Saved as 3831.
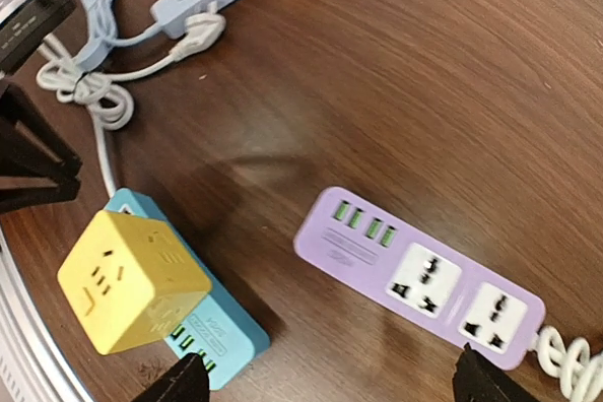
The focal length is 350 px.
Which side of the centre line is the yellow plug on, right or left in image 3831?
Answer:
left
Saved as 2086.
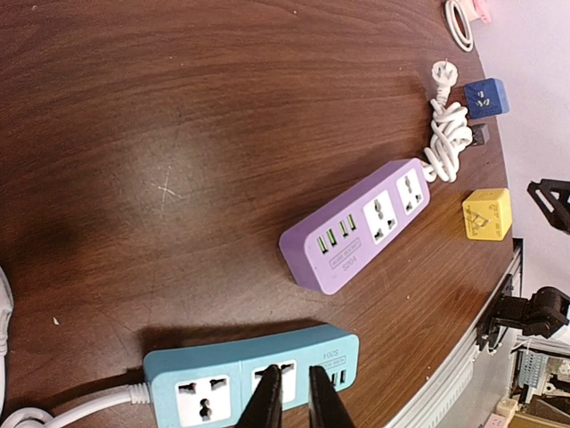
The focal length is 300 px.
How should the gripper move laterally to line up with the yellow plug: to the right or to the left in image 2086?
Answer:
right
